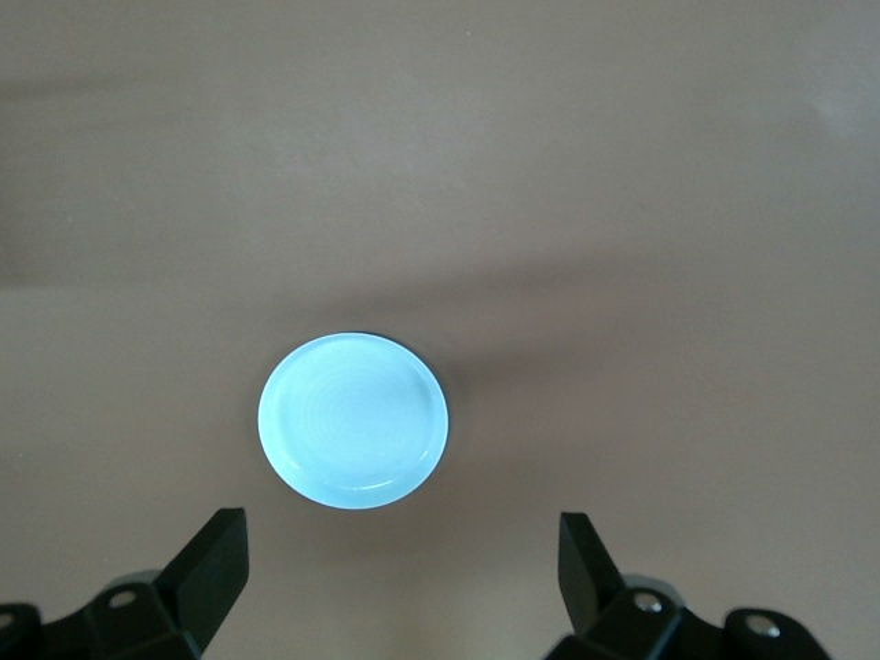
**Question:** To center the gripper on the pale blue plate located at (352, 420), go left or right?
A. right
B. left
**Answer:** B

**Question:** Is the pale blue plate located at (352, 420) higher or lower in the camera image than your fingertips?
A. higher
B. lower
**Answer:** A

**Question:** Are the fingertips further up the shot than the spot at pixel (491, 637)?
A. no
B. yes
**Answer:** B

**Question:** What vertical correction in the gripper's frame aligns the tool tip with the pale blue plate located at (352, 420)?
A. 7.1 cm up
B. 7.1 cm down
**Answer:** B

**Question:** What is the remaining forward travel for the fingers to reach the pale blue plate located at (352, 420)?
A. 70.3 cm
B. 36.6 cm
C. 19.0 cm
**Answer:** B

